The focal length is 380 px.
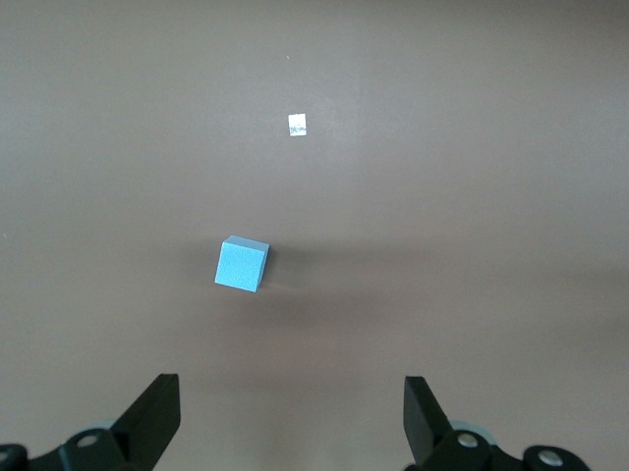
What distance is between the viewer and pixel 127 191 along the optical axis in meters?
0.570

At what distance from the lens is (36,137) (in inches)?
21.80

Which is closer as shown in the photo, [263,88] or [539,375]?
[263,88]

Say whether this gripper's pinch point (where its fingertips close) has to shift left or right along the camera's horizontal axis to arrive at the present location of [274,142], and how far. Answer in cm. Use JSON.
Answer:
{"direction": "left", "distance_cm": 5.3}

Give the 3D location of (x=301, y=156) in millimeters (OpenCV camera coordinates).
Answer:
(-24, -124, 565)

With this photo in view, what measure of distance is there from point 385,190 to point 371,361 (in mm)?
280

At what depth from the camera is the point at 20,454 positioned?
9.7 centimetres

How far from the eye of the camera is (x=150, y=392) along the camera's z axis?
134mm

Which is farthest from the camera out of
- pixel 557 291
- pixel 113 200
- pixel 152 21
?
pixel 557 291

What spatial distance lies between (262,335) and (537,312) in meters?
0.447

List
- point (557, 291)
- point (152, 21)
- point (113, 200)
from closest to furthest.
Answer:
1. point (152, 21)
2. point (113, 200)
3. point (557, 291)

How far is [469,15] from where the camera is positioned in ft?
1.750

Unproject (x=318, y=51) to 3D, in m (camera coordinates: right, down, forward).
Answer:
(0.002, -0.268, 0.539)

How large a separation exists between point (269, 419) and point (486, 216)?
487mm

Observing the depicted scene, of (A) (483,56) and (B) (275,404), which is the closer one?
(A) (483,56)

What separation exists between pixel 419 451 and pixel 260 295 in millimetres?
489

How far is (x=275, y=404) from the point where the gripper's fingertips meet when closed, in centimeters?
52.5

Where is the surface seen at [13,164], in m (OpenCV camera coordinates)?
(-0.452, -0.112, 0.560)

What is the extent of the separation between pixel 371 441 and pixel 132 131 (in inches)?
24.88

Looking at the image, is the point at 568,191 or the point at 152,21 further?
the point at 568,191

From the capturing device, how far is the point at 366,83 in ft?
1.798

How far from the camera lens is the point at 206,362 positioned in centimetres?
62.3

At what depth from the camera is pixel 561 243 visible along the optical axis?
0.595 meters

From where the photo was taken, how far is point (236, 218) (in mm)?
581

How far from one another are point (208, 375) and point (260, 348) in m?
0.099

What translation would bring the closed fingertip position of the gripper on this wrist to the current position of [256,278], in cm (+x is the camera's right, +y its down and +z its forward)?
(-7.6, -0.8, 37.3)

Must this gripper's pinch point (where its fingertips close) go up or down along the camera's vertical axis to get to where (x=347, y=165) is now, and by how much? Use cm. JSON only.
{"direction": "up", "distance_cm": 17.3}
